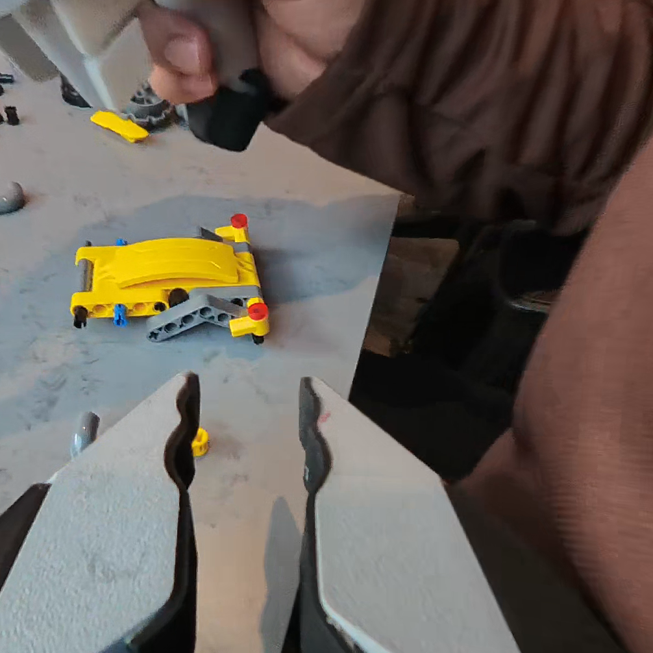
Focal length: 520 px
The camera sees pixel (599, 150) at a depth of 27.1 centimetres.
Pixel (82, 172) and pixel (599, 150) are 25.5 centimetres apart.
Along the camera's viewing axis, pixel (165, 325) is 21.7 centimetres out.
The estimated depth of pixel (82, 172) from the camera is 29.6 centimetres.
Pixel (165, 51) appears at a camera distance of 20.0 centimetres.
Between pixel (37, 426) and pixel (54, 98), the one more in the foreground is pixel (37, 426).
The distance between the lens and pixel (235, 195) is 30.9 centimetres.
